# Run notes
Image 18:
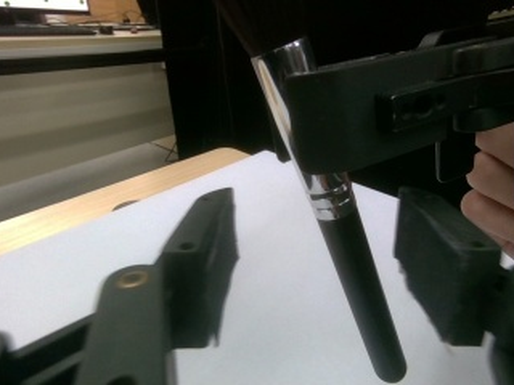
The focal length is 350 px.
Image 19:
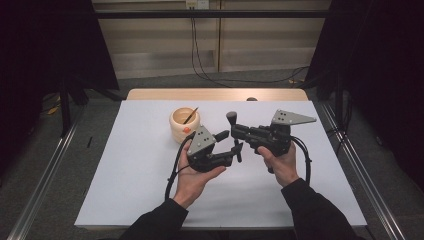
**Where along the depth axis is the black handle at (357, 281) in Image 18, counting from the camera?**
Roughly 8.2 cm

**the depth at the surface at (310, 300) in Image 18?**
Roughly 30.6 cm

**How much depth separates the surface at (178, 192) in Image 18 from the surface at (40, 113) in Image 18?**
Roughly 87.7 cm

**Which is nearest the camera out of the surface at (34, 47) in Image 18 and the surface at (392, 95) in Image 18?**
The surface at (392, 95) in Image 18

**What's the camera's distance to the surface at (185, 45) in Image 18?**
Roughly 125.6 cm

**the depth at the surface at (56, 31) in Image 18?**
Roughly 139.9 cm

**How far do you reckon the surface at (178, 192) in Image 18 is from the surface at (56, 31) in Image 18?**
Roughly 129.9 cm

